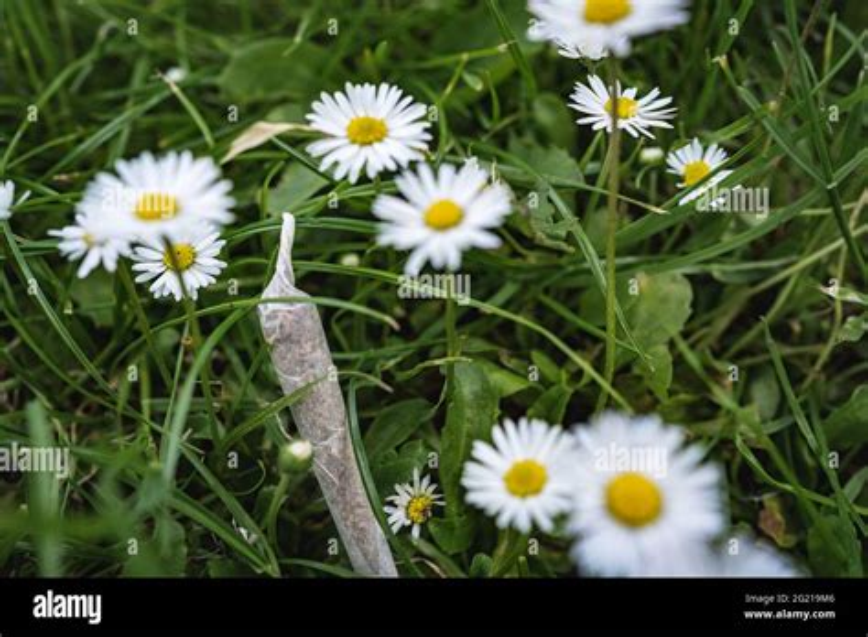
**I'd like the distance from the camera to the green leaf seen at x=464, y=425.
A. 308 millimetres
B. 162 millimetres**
A

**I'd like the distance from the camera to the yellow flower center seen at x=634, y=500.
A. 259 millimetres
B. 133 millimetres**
A

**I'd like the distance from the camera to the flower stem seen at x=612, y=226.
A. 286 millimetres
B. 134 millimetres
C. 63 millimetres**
A

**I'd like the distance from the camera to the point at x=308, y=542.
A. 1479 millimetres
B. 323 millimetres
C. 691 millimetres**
B

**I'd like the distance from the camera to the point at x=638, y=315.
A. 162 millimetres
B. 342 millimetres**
B

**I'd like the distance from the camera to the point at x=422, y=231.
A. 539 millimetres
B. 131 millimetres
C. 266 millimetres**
C

